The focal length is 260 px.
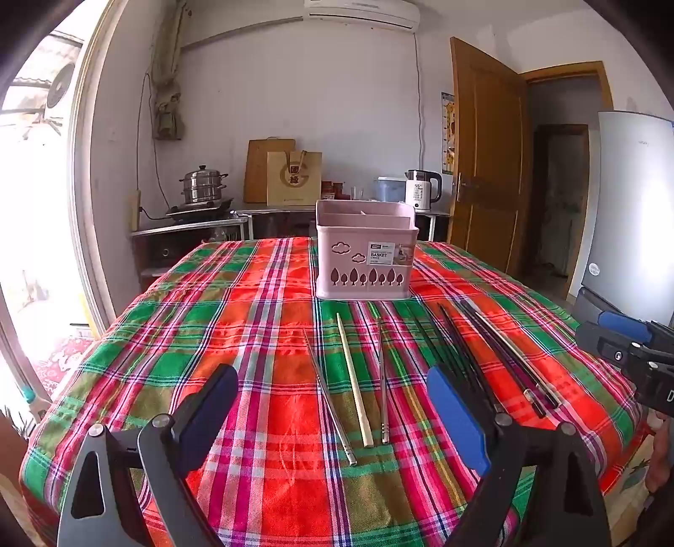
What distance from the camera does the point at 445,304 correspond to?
37.2 centimetres

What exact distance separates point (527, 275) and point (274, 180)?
3063 mm

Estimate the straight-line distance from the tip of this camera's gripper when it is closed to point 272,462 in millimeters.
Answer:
95

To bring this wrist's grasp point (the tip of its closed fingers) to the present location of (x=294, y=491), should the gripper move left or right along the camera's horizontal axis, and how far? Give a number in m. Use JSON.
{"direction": "left", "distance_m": 0.025}

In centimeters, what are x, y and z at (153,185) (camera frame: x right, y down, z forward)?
(-115.3, -70.0, 125.3)

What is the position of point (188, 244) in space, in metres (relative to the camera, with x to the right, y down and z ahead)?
(-0.844, -0.294, 1.322)

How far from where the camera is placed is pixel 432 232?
1.37 meters

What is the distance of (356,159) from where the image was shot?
1570 mm

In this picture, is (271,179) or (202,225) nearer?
(202,225)

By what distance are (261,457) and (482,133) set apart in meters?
1.77

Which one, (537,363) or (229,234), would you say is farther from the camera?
(229,234)

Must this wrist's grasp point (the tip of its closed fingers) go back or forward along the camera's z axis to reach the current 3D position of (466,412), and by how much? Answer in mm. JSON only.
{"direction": "back", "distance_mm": 60}

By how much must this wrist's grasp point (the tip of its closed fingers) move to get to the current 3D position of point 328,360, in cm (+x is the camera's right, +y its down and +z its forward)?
(-0.5, 3.3, 13.0)

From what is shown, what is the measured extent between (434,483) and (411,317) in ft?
0.76

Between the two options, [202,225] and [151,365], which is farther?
[202,225]

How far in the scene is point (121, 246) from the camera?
1.04 metres

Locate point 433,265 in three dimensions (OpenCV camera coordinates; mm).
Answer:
(223, -66, 551)

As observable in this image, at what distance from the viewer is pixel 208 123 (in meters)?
1.32

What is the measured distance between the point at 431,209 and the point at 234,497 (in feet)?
5.10

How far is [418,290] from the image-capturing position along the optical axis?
0.42 metres

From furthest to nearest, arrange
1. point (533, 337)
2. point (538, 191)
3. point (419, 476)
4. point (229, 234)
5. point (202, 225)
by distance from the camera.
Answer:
point (538, 191), point (229, 234), point (202, 225), point (533, 337), point (419, 476)

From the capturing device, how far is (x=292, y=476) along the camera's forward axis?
0.463 feet

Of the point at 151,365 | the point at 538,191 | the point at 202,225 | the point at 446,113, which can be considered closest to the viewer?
the point at 151,365

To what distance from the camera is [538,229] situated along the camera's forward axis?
249.9 centimetres

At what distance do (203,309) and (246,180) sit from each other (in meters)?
1.44

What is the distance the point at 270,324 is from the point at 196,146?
5.614ft

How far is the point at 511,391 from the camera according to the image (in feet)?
0.67
